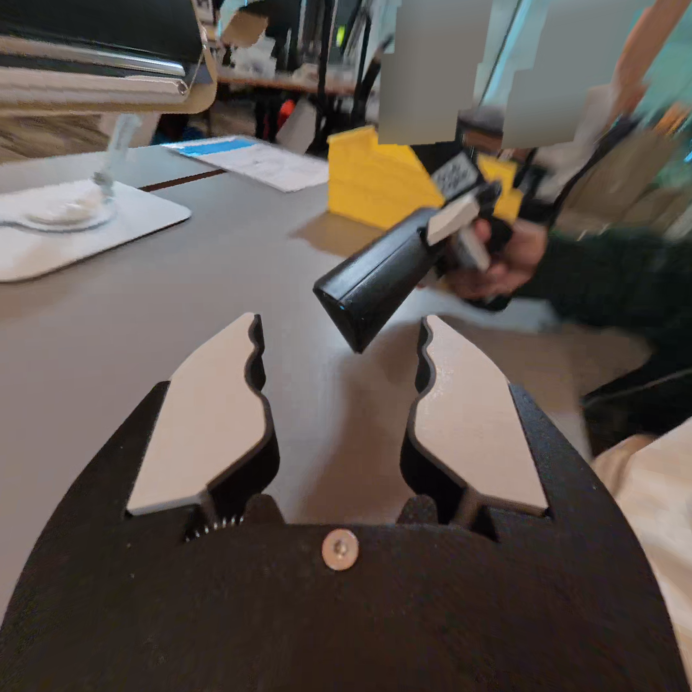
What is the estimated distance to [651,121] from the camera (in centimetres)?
397.6

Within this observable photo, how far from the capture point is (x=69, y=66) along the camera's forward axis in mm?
232

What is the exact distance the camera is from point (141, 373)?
0.731 feet

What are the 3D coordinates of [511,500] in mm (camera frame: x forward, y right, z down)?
(61, 33, 30)

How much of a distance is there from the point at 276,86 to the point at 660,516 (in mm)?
3014

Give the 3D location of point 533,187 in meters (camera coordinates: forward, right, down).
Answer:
(1.775, 1.088, -0.920)

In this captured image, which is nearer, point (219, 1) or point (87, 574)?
point (87, 574)

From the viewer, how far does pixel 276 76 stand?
2629mm

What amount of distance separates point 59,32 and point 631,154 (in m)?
4.672

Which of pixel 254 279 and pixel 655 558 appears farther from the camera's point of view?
pixel 254 279

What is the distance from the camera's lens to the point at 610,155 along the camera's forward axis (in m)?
3.236

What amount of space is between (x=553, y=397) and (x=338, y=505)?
21.9 centimetres

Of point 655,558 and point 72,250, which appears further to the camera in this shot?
point 72,250

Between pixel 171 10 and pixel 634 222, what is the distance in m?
4.724

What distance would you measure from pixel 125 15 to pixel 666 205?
15.771 feet

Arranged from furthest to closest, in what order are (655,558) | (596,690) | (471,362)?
1. (655,558)
2. (471,362)
3. (596,690)

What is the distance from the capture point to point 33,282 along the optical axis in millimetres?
268

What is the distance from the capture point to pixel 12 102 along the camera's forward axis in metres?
0.211

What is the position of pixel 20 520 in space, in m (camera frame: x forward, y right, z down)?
(0.152, -0.158, 0.085)

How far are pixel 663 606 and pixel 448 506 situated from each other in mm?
33

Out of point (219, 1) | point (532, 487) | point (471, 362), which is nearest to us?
point (532, 487)

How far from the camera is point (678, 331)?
1.089ft

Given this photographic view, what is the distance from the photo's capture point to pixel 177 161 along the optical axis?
1.803 feet
